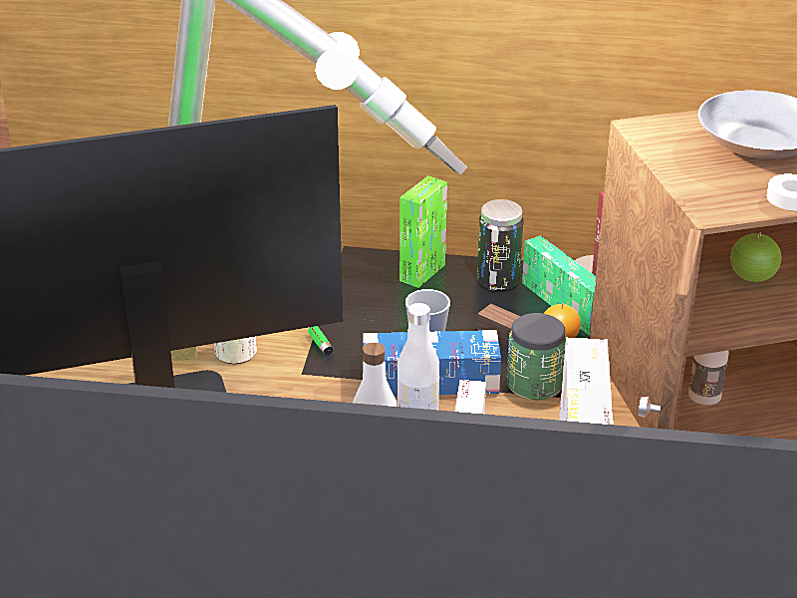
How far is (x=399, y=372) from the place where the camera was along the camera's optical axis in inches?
79.51

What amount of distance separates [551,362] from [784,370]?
38.8 centimetres

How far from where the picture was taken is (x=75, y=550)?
1896mm

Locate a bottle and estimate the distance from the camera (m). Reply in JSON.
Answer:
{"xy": [707, 377], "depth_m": 2.124}

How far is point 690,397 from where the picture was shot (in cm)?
216.4

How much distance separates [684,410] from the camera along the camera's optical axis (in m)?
2.142

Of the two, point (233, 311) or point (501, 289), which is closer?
point (233, 311)

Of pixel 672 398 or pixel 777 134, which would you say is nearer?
pixel 672 398

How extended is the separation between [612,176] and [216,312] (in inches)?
24.26

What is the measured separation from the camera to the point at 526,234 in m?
2.742

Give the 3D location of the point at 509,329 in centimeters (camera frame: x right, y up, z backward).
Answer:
(17.8, -4.9, -227.0)

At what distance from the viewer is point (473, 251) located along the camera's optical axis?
2.780 m

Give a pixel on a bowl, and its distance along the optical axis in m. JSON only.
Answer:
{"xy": [752, 123], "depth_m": 2.053}

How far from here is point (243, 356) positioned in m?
2.243

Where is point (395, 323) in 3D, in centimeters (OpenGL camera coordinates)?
(-0.6, -4.0, -234.4)

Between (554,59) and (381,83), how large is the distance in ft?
1.649

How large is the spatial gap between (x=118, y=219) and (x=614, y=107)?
1.029 m

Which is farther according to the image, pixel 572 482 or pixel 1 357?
pixel 1 357

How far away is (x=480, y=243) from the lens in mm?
2388
